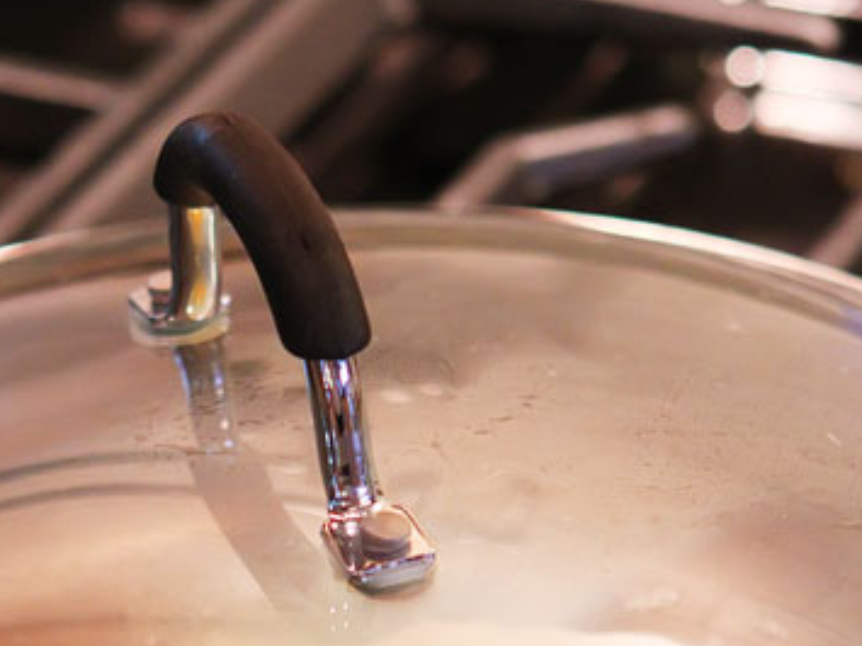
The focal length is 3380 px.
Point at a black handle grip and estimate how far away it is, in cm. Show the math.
Position in the image: (270, 229)
Opposite edges: (193, 120), (358, 350)
Apparent size = √((358 − 193)² + (350 − 120)²) = 283 px
Actual size ≈ 3.8 cm
Depth = focal length × actual size / apparent size = 3380 × 3.8 / 283 = 45.4 cm
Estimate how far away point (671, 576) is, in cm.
47.7
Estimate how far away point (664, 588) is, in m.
0.476
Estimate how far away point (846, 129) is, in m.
0.726
